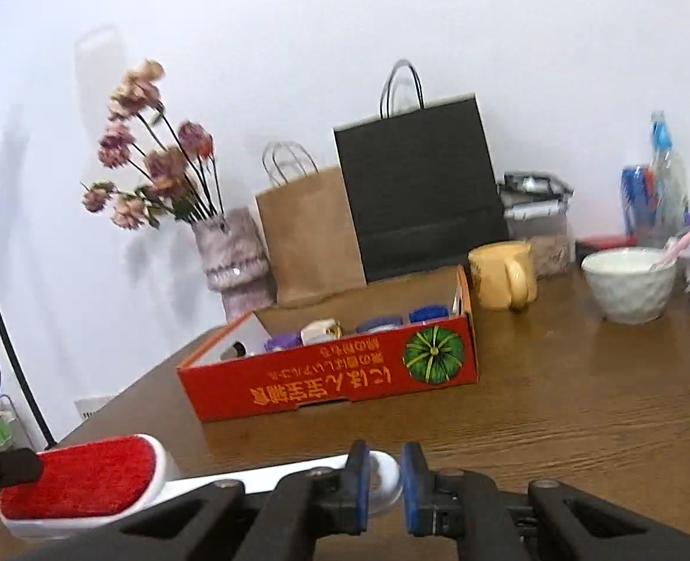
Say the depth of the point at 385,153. 28.1 inches.
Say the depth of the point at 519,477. 9.8 inches.
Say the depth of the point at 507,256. 24.2 inches.
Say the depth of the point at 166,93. 36.1 inches.
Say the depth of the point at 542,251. 26.7 inches.
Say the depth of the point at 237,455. 15.0 inches.
